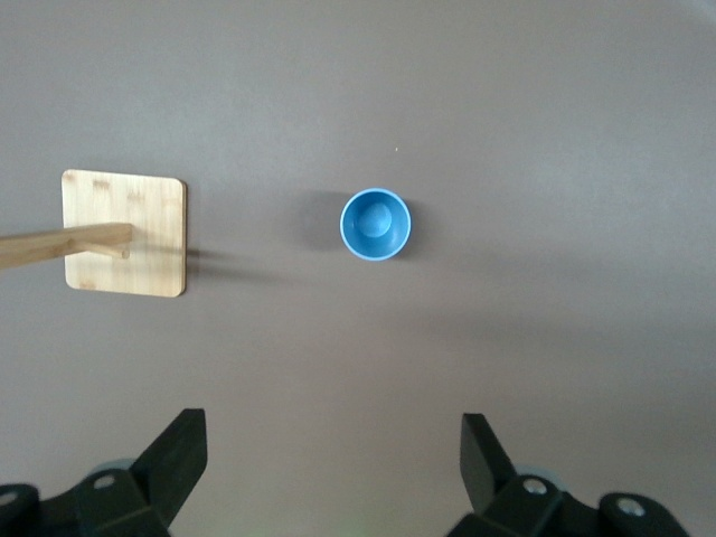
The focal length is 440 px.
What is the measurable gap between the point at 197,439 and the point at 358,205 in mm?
424

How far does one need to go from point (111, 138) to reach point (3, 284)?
25.9cm

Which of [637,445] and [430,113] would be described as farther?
[637,445]

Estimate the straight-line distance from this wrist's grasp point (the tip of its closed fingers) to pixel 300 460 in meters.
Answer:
0.536

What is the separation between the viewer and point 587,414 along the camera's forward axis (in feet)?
2.078

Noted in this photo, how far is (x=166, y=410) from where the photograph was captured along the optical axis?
0.632 metres

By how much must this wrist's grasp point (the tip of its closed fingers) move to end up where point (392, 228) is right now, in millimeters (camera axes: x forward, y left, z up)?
(404, -50, 120)

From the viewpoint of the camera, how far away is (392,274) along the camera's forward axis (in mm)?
595

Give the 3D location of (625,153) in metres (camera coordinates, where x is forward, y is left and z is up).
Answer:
(0.566, -0.348, 0.157)

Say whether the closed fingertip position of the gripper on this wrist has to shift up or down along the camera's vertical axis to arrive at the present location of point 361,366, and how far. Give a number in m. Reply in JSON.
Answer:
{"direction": "down", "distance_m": 0.070}

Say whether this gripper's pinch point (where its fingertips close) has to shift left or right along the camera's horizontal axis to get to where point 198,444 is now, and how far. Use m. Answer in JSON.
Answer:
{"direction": "left", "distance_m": 0.045}

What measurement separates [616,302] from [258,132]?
21.30 inches

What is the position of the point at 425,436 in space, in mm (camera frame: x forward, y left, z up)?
(639, -95, -242)

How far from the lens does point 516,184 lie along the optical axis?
57.3cm

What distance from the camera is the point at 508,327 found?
60.9 cm

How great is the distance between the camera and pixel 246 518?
0.666 metres

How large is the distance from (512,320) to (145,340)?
519 millimetres

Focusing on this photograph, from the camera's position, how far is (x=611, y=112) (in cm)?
55.6

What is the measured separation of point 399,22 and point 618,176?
0.347m

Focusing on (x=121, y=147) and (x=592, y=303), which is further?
(x=592, y=303)

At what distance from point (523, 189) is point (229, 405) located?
1.677 ft

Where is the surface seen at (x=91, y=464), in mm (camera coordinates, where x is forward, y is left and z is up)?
(648, 408, -289)

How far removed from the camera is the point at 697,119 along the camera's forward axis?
0.558 metres

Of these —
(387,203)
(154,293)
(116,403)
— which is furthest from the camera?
(116,403)

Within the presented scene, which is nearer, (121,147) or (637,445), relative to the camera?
(121,147)

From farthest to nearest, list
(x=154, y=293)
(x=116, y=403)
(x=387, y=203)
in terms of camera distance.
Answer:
1. (x=116, y=403)
2. (x=154, y=293)
3. (x=387, y=203)

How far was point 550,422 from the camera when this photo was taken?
63.5 centimetres
